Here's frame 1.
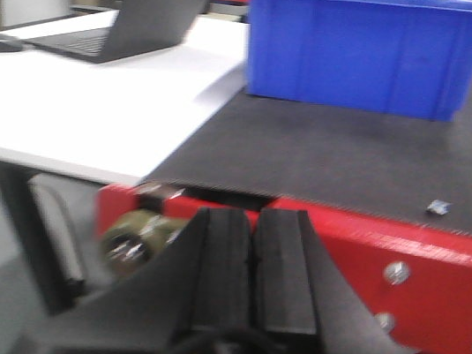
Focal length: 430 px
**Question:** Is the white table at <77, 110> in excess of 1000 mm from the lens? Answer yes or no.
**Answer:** No

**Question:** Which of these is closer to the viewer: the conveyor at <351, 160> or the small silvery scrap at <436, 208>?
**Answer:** small silvery scrap

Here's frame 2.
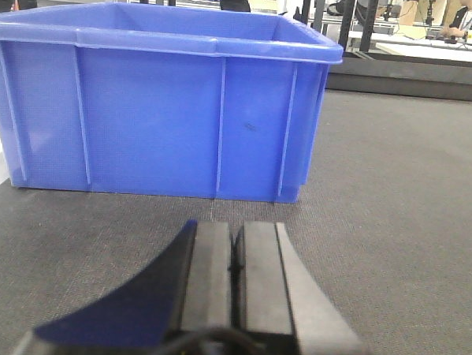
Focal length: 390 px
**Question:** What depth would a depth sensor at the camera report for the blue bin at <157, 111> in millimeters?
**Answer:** 374

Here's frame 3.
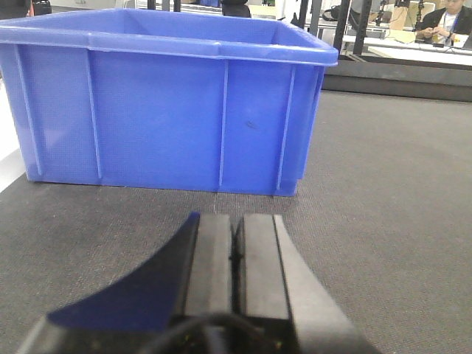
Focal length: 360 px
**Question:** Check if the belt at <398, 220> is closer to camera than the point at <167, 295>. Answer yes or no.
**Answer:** No

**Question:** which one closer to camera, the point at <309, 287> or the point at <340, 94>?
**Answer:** point at <309, 287>

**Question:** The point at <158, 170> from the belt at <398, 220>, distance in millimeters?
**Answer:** 272

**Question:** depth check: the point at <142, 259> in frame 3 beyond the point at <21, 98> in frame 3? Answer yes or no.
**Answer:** No

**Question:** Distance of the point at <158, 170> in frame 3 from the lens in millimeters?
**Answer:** 408

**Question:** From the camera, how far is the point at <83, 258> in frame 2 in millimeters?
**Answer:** 317

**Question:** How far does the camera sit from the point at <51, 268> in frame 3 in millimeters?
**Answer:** 292

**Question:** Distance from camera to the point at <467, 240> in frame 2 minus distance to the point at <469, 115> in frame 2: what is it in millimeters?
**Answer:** -466

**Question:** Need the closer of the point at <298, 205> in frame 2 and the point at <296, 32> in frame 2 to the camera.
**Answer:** point at <298, 205> in frame 2

